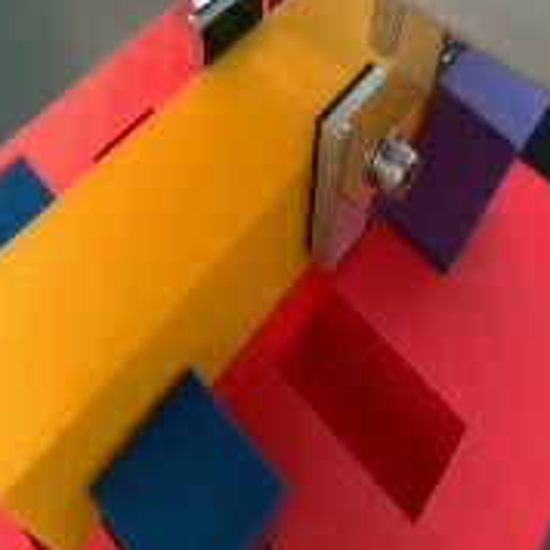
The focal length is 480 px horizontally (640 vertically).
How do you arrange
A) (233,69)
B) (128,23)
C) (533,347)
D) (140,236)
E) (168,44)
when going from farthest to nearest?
(128,23)
(168,44)
(533,347)
(233,69)
(140,236)

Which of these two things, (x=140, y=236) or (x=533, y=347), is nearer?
(x=140, y=236)

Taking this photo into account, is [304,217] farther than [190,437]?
Yes

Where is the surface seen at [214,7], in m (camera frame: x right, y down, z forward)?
(-0.016, -0.053, 0.127)

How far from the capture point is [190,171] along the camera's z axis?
0.112 metres

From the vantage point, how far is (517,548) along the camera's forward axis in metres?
0.152

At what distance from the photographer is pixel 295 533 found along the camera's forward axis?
15.0 cm

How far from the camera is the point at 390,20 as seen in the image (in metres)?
0.119

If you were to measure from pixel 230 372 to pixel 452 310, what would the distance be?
8.6 cm

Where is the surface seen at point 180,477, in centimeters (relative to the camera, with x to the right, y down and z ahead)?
(-2.0, 3.3, 10.2)

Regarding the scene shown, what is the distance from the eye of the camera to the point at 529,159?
0.939ft

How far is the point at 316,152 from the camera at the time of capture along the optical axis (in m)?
0.119

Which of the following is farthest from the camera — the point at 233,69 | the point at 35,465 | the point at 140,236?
the point at 233,69

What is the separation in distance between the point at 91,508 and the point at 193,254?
49 millimetres

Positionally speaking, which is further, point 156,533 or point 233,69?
point 233,69

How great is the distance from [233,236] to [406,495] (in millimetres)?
132

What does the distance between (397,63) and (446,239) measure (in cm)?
8.5

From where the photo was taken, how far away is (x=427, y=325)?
183mm

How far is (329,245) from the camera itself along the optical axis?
0.130 m

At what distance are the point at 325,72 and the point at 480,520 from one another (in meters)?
0.115

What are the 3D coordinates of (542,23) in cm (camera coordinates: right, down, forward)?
(3.0, -2.2, 5.6)

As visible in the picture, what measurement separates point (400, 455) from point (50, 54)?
10.80 inches

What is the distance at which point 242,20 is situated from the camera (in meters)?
0.133
